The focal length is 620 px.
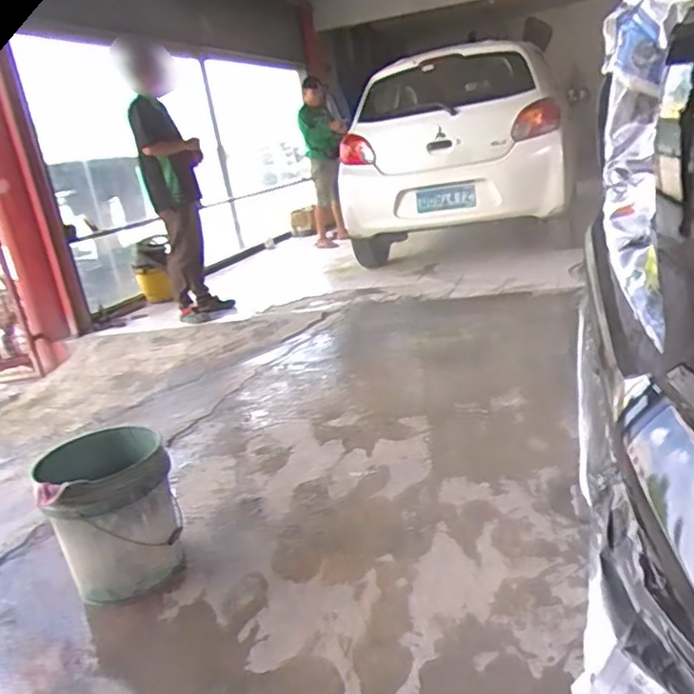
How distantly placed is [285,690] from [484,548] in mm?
526

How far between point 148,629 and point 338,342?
5.171 feet

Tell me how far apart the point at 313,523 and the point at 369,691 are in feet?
1.672

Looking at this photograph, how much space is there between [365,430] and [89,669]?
102.2cm

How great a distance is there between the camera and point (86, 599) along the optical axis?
134.9 cm

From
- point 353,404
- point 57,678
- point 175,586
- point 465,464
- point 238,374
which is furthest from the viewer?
point 238,374

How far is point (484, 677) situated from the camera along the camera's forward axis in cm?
107.6

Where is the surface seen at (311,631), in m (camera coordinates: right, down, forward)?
(-0.069, 0.558, 1.219)

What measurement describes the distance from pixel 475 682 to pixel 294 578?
45.5 cm

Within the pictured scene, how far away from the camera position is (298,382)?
2.377 meters

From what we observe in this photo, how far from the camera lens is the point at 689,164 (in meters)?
0.588

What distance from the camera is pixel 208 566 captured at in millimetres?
1462

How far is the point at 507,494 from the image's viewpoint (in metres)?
1.564

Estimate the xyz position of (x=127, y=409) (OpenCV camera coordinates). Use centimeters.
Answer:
(-96.1, 27.5, 271.8)

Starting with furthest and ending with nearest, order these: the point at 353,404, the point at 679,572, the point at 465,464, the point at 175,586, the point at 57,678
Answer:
the point at 353,404, the point at 465,464, the point at 175,586, the point at 57,678, the point at 679,572

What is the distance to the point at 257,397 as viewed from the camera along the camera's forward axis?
226.4 centimetres

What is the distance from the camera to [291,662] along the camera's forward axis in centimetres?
116.1

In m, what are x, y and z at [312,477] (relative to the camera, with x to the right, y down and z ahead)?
(-0.095, 0.364, 1.734)

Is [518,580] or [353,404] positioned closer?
[518,580]

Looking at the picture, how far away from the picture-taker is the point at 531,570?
4.230 feet

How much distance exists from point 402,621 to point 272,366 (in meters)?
1.444

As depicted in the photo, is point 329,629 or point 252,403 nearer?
point 329,629
